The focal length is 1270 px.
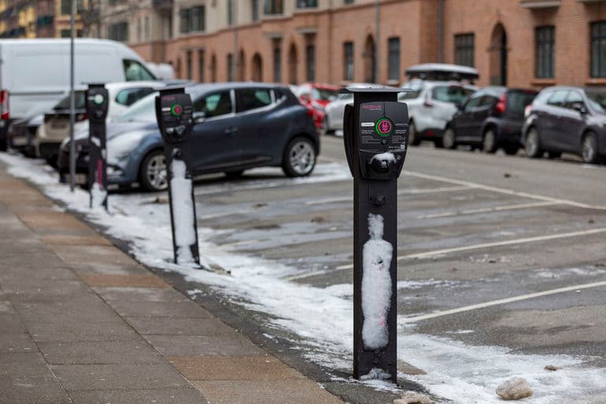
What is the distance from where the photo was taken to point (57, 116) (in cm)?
2277

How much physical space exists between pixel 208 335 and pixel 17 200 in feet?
30.8

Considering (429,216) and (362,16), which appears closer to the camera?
(429,216)

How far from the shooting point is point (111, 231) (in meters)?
13.5

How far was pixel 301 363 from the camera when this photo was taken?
285 inches

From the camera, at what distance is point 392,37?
4941 centimetres

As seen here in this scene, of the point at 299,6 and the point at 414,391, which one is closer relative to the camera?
the point at 414,391

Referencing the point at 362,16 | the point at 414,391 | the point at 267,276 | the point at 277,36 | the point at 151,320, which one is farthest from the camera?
the point at 277,36

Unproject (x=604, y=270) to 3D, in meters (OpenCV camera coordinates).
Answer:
(2.50, 0.57, 10.55)

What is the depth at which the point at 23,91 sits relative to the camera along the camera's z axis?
28141 mm

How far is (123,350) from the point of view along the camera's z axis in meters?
7.34

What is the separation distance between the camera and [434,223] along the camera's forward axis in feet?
46.4

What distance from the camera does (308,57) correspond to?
59.9 m

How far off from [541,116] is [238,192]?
10.0 m

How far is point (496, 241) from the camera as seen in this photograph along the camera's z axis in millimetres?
12477

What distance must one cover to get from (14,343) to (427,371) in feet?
7.84

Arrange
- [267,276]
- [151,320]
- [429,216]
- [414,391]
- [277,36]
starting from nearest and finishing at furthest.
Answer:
1. [414,391]
2. [151,320]
3. [267,276]
4. [429,216]
5. [277,36]

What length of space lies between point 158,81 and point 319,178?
635 cm

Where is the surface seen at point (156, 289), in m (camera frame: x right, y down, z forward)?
(-1.12, 0.67, 9.71)

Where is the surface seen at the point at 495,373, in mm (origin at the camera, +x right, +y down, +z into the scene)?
(1079, 962, 7133)

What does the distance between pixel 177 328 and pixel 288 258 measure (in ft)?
13.0

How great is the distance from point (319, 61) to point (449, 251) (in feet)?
153

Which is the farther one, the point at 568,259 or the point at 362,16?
the point at 362,16
